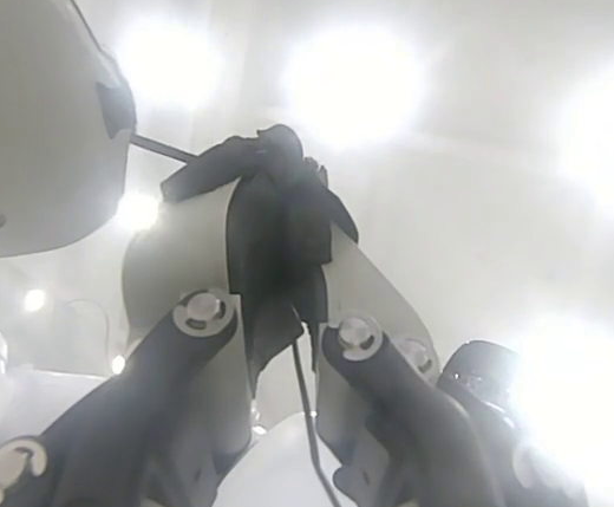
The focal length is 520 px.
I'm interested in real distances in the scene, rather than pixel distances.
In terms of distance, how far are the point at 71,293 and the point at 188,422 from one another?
6.021 meters

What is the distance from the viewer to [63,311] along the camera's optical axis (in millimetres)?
5638

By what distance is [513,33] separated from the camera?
460.3cm

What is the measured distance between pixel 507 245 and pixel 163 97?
406.6cm

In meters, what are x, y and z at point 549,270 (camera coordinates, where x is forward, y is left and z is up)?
(5.109, -2.279, -0.105)

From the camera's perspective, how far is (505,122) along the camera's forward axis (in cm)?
484.9

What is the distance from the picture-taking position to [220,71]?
5.696 meters

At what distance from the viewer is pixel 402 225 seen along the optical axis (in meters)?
5.486

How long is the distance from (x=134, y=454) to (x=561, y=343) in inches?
227.99

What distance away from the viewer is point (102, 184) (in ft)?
0.350

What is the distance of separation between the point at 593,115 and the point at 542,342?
2186 millimetres

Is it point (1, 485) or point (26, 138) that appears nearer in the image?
point (1, 485)

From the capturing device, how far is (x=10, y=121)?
95 mm

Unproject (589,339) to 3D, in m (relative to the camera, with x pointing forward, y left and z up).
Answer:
(5.183, -2.650, -0.757)

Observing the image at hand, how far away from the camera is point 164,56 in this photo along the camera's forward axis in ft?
19.245
